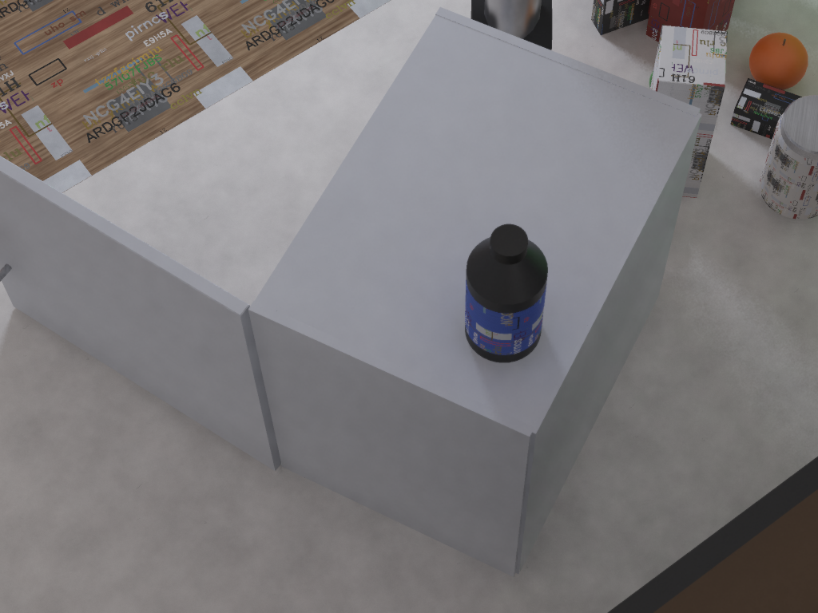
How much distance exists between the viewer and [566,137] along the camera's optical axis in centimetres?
152.6

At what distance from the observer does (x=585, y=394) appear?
5.225ft

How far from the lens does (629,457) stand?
174.9cm

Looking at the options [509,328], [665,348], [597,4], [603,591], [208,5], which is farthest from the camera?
[208,5]

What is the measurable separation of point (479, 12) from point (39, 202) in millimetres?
551

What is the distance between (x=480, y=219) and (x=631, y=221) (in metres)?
0.136

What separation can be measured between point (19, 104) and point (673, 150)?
61.88 inches

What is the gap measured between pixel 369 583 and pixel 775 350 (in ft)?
1.695

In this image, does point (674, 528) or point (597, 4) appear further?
point (597, 4)

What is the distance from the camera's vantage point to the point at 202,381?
5.423 feet

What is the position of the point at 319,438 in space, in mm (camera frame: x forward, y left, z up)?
(1626, 89, -131)

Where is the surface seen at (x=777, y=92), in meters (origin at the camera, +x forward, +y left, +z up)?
(1.930, -0.433, 0.251)

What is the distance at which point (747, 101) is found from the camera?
1925 millimetres

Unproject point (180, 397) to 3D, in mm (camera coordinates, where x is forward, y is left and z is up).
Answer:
(1740, 241, -97)

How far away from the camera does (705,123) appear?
1.775 m

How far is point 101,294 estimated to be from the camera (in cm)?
162.4

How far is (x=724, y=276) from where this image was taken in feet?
6.082

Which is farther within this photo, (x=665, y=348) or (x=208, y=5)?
(x=208, y=5)

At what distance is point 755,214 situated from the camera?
189.3cm

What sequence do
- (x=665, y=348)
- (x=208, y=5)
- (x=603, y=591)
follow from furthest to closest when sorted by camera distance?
(x=208, y=5) → (x=665, y=348) → (x=603, y=591)

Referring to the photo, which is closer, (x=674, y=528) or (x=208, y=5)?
(x=674, y=528)

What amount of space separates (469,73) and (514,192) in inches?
5.51

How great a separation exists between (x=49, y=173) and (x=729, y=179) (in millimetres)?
1260
